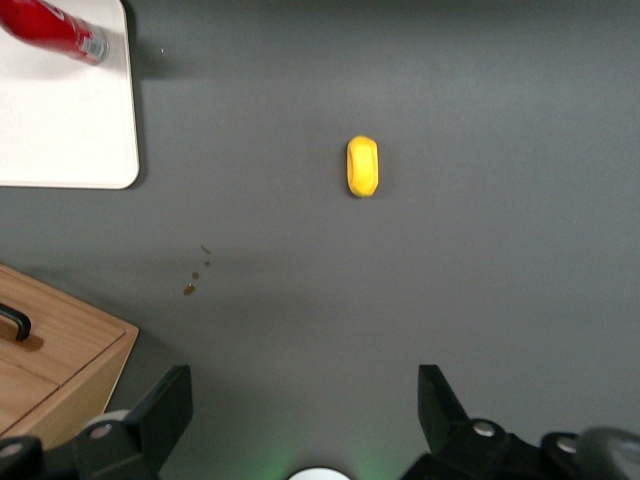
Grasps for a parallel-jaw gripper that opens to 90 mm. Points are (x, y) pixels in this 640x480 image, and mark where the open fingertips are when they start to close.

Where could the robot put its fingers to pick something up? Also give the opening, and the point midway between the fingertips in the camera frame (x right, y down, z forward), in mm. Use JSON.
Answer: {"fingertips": [[341, 167], [381, 164]], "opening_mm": 58, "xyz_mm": [52, -106, 547]}

